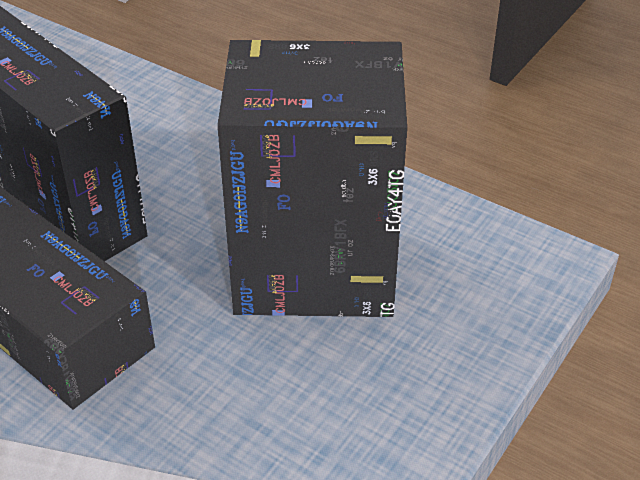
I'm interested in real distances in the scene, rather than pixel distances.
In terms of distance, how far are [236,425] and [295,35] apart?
1613 millimetres

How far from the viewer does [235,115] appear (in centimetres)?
41.4

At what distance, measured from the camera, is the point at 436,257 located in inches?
20.33

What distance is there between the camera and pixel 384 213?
0.442 meters

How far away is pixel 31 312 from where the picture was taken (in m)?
0.437

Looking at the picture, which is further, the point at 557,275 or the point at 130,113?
the point at 130,113

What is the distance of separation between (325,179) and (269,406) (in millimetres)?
102

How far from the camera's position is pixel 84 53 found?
647 mm

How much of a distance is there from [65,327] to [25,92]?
0.112 m

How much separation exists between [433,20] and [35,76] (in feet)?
5.335

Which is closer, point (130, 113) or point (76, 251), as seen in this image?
point (76, 251)

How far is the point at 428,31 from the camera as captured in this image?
1.996m

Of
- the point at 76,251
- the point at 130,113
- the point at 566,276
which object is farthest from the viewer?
the point at 130,113

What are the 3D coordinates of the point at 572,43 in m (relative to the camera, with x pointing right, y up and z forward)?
(0.477, 0.371, 1.967)

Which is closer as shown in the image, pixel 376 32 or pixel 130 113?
pixel 130 113

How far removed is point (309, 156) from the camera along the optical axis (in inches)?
16.57

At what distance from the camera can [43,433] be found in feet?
1.442

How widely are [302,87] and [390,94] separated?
0.036 metres

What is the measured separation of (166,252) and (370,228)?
0.400 ft

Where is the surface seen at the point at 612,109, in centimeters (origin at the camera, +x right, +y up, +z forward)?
(51.0, 22.8, 181.6)

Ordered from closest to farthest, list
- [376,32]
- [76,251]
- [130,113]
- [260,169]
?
[260,169] → [76,251] → [130,113] → [376,32]

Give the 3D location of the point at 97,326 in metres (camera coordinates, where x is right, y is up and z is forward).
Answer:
(-0.093, -0.036, 0.433)

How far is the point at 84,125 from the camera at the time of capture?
45.8 centimetres
